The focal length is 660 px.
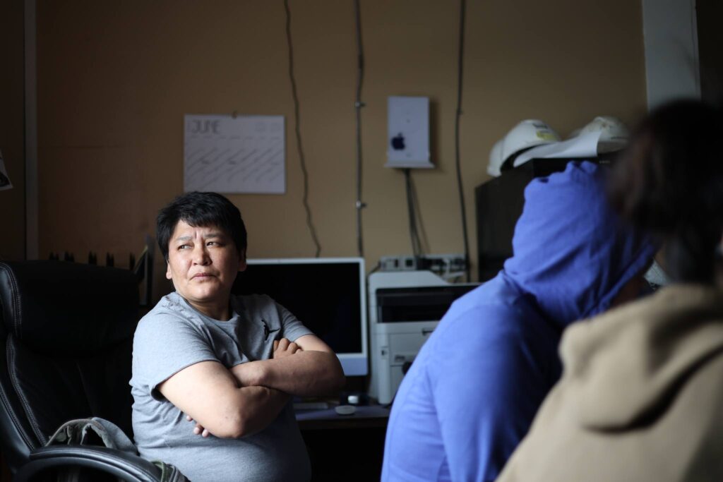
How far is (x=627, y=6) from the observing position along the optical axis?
3281 mm

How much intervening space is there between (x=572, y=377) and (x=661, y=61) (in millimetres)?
3093

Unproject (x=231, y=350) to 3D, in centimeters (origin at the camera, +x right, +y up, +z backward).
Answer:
(-34, -29, -175)

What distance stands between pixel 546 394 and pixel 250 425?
76cm

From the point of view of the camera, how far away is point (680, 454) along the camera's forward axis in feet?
1.86

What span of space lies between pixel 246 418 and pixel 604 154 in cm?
178

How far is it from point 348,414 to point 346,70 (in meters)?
1.57

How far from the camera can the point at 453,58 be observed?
3166 millimetres

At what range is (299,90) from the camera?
3070 millimetres

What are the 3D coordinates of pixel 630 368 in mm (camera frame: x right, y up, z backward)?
(229, -108, -566)

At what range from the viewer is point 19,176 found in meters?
2.83

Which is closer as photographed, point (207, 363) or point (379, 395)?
point (207, 363)

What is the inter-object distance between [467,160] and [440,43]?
0.57m

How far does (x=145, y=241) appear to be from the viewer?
2941 mm

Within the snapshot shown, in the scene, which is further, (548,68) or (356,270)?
(548,68)

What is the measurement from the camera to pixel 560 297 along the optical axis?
3.50 ft

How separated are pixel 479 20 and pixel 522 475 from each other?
2.87 meters

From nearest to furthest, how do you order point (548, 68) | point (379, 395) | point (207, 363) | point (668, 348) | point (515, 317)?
point (668, 348) < point (515, 317) < point (207, 363) < point (379, 395) < point (548, 68)

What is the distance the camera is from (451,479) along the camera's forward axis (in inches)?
42.6

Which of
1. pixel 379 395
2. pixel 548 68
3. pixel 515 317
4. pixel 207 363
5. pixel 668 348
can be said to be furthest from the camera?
pixel 548 68

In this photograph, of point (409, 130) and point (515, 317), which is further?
point (409, 130)

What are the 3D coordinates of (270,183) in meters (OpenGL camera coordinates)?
(-0.41, 0.26, -3.03)

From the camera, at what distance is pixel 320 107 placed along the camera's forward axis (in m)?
3.08
